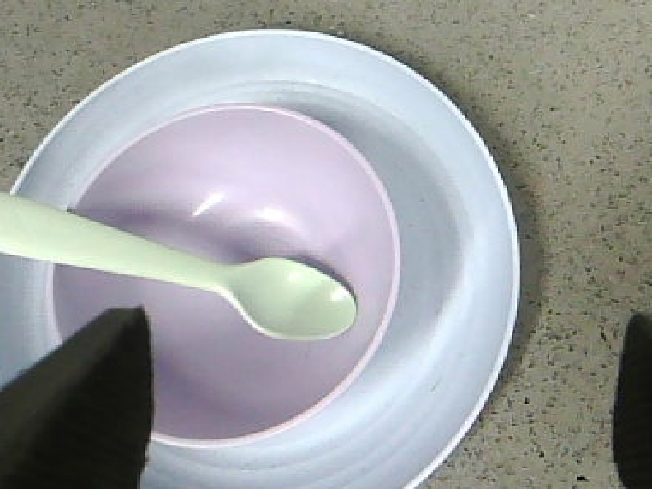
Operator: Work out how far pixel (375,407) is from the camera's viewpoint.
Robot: 354 mm or so.
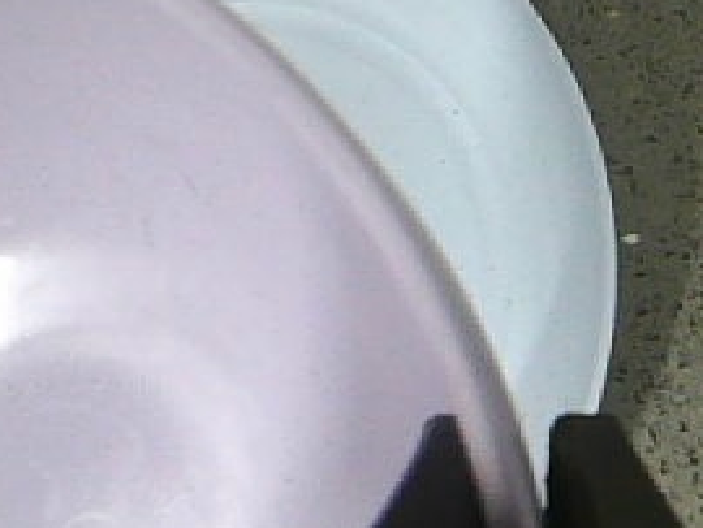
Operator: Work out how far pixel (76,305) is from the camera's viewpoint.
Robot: 163 mm or so.
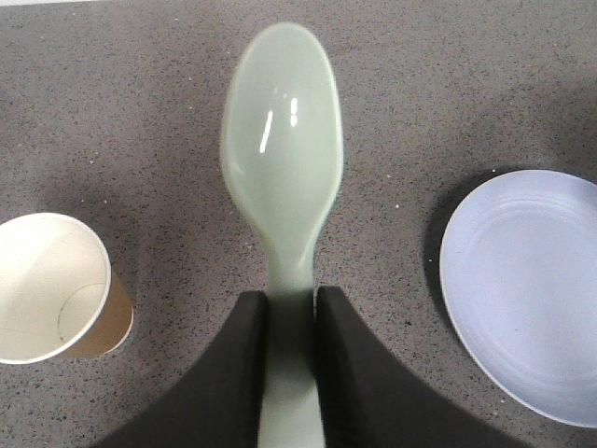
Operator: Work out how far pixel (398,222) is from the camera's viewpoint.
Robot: 441 mm or so.
